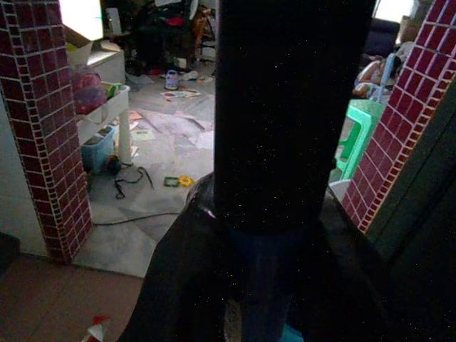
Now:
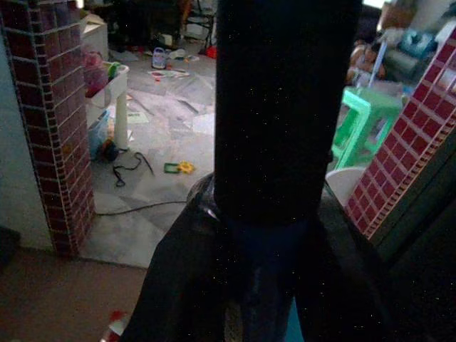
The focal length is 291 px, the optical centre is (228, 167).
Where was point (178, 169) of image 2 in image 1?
[178, 183]
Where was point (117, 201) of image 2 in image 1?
[115, 212]
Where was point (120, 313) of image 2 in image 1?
[103, 318]
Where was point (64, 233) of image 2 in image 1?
[56, 239]
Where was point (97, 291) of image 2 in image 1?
[84, 296]
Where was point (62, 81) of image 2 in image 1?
[48, 97]
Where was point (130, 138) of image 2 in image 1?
[135, 154]
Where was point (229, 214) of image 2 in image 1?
on the gripper
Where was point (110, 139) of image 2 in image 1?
[115, 154]
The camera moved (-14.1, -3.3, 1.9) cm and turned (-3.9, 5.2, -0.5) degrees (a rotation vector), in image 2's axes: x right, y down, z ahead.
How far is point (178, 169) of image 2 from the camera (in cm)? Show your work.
Match in image 1: (178, 183)
Lens distortion: small
Without the rotation = (178, 183) rotated by (3.9, -5.2, 0.5) degrees = (150, 163)
Disparity in x = 150 - 178 = -28 px
Pixels from centre = 150 - 228 = -78 px
Depth = (focal length × move right - pixels from centre × move ahead) / disparity = (291 × (-14.1) - (-78) × 1.9) / (-28) = (-4103.1 - (-148.2)) / (-28) = -3954.9 / (-28) = 141.2 cm
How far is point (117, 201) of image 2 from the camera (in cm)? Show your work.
Match in image 1: (115, 212)
Lens distortion: small
Without the rotation = (115, 212) rotated by (3.9, -5.2, 0.5) degrees = (84, 192)
Disparity in x = 84 - 117 = -33 px
Pixels from centre = 84 - 228 = -144 px
Depth = (focal length × move right - pixels from centre × move ahead) / disparity = (291 × (-14.1) - (-144) × 1.9) / (-33) = (-4103.1 - (-273.6)) / (-33) = -3829.5 / (-33) = 116.0 cm
